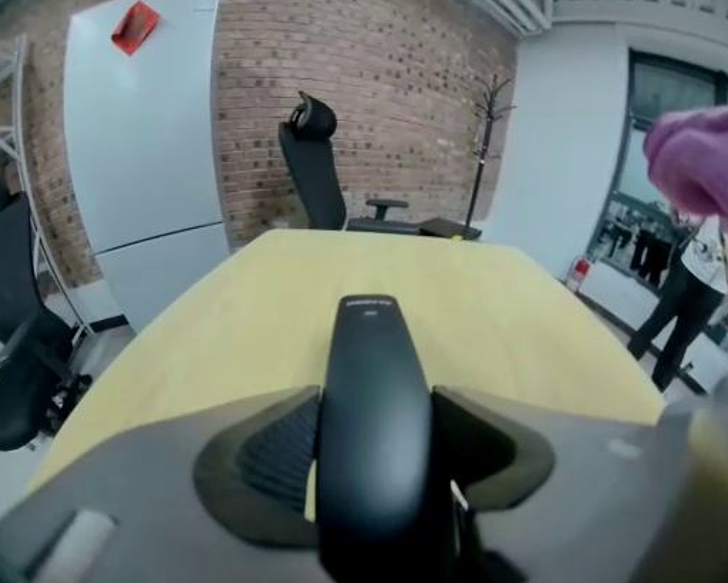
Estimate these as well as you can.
Q1. Which sits further from the lens, the handset located at (x=373, y=400) or the spot at (x=485, y=135)?
A1. The spot at (x=485, y=135)

Q2. Checking: how far is the spot at (x=494, y=225) from my camera right now?
A2. 220.0 cm

Q3. The spot at (x=194, y=253) or the spot at (x=213, y=165): which one is farther away from the camera?
A3. The spot at (x=194, y=253)

Q4. The spot at (x=536, y=329) vs the spot at (x=411, y=175), which is nearer the lens?
A4. The spot at (x=536, y=329)

Q5. How far does the spot at (x=440, y=236) lie from the point of view of this shot?
A5. 121.2 cm

